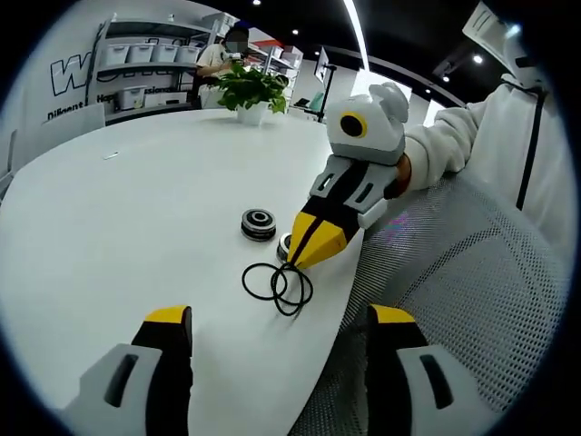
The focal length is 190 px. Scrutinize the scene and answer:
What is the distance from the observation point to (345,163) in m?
0.19

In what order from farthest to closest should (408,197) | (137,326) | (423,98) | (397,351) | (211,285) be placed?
1. (423,98)
2. (408,197)
3. (211,285)
4. (137,326)
5. (397,351)

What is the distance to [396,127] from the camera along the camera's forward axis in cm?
14.3

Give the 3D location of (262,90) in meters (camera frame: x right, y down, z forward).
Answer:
(-0.107, -0.582, 0.703)

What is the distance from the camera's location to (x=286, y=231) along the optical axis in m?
0.25

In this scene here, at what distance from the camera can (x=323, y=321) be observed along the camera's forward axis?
0.16 meters

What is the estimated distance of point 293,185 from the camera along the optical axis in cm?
36.8

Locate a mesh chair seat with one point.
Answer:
(472,299)

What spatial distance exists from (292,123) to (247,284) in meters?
1.18

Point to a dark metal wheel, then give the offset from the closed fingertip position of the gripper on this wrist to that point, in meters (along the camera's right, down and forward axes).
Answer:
[259, 223], offset (-0.036, -0.056, 0.106)

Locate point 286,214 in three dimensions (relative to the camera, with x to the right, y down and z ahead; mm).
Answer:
(-1, -10, 283)

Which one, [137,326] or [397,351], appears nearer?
[397,351]

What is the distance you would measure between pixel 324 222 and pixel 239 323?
113 mm

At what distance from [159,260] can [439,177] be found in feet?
1.26

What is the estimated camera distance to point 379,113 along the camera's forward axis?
131mm

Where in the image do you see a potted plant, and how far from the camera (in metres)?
(251, 90), 0.699 metres

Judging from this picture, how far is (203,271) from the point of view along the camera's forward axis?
0.17m

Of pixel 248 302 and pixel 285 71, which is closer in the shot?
pixel 248 302

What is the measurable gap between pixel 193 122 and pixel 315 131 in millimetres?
704

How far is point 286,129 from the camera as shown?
0.89m
